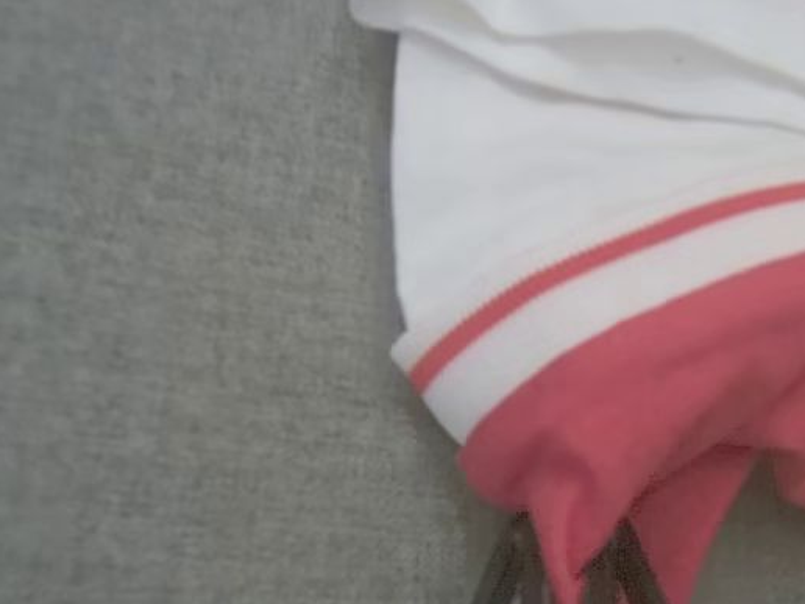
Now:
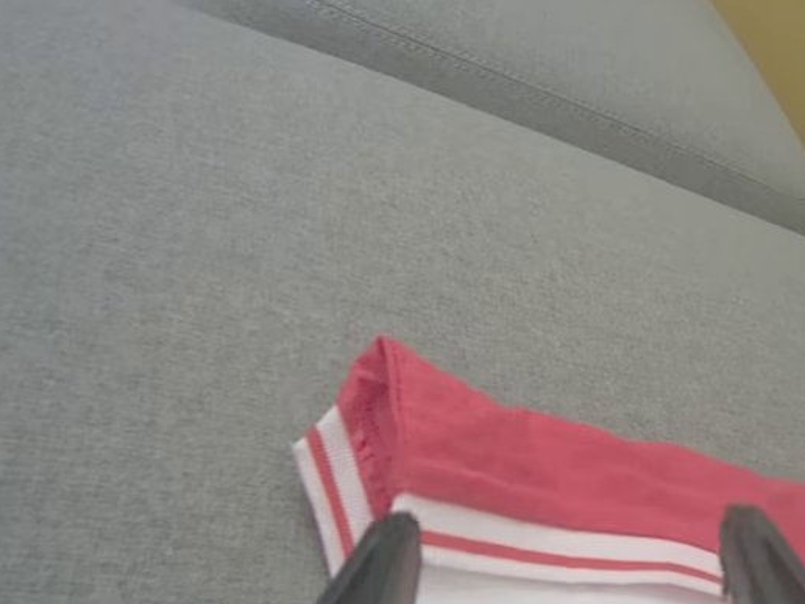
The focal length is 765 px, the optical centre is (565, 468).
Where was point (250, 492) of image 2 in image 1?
[287, 121]
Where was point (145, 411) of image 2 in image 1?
out of view
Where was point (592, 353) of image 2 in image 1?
out of view
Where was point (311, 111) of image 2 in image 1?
out of view
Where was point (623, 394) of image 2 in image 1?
out of view
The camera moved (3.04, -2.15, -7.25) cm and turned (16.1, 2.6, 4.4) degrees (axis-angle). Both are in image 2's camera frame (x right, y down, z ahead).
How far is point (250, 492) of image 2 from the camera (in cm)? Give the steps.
Same point in image 1: (287, 121)
Lens distortion: small
Without the rotation = (287, 121) rotated by (-16.1, -2.6, -4.4) degrees = (254, 374)
Shift in y = 374 − 492 = -118 px
Pixels from centre = 374 − 468 = -94 px
Depth = (focal length × move down − pixels from centre × move ahead) ÷ shift = (765 × (-2.15) − (-94) × (-7.25)) ÷ (-118) = (-1644.75 − 681.5) ÷ (-118) = -2326.25 ÷ (-118) = 19.7 cm
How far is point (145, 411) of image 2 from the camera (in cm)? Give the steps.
Same point in image 1: out of view, so can't triangulate
Depth by eye ≈ 19.3 cm
